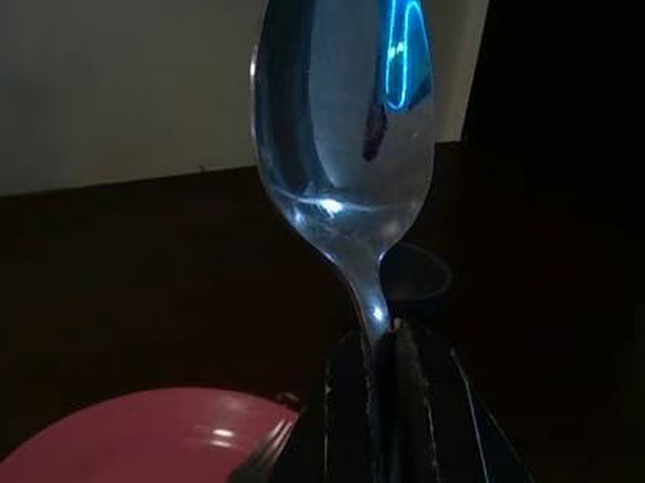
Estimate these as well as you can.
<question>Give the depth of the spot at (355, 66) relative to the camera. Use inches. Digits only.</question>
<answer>4.7</answer>
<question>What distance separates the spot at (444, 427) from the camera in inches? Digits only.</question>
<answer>3.0</answer>
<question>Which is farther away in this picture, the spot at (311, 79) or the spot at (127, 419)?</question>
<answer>spot at (127, 419)</answer>
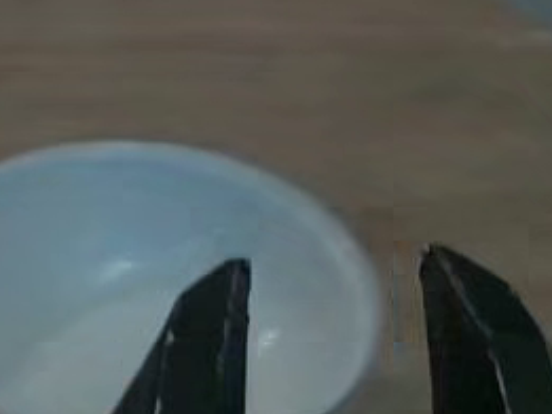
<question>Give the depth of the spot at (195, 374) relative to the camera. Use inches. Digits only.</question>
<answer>3.3</answer>
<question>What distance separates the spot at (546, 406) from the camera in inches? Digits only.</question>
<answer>3.0</answer>
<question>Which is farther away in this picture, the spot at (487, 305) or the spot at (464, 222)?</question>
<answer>spot at (464, 222)</answer>
